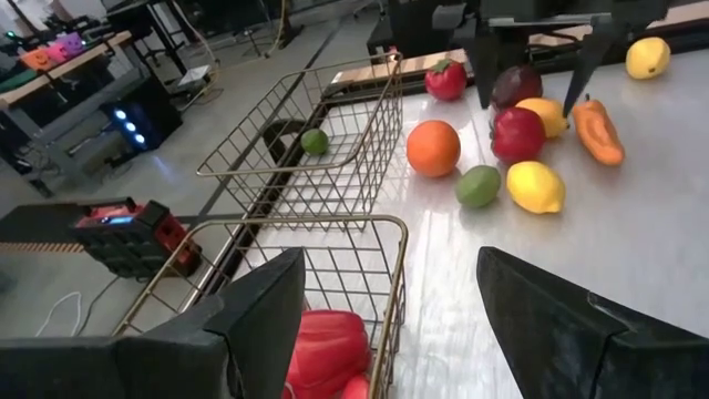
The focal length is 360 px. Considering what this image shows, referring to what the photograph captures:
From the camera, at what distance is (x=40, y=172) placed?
9.581 ft

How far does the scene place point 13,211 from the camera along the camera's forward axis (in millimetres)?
2980

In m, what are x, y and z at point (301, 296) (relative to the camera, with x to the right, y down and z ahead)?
(-0.016, 0.026, 0.101)

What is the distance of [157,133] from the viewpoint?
3104mm

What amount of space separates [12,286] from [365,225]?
2.743 m

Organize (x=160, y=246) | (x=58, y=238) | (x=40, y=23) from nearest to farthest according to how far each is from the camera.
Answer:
1. (x=160, y=246)
2. (x=58, y=238)
3. (x=40, y=23)

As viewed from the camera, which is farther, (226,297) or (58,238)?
(58,238)

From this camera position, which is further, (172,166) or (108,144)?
(108,144)

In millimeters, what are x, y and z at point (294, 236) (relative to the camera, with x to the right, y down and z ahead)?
(-88, 46, 496)

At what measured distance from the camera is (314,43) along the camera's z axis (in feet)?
13.278

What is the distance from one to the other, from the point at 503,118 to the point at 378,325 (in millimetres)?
288

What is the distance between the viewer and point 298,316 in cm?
9.8

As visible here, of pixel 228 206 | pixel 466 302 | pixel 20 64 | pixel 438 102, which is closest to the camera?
pixel 466 302

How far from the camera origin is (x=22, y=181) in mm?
3481

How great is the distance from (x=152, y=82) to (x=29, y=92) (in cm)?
85.6

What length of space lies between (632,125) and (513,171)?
0.198 meters

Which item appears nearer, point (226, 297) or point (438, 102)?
point (226, 297)

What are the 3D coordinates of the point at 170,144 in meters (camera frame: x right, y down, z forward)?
(-1.622, -0.506, 3.081)

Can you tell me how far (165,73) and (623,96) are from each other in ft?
15.411

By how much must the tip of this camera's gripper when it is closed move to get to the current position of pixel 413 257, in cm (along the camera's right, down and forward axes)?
(5.3, 4.3, 29.8)

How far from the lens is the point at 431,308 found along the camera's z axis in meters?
0.355

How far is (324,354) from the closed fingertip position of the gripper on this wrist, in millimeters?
206

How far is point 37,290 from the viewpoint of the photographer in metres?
2.054

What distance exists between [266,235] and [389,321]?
12.90 inches

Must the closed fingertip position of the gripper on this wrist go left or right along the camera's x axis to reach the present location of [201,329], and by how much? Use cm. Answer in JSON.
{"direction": "left", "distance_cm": 3.7}

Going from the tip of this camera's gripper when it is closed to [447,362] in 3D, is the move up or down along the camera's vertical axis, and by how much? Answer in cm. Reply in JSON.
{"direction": "down", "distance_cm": 12.1}

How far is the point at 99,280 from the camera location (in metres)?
1.943
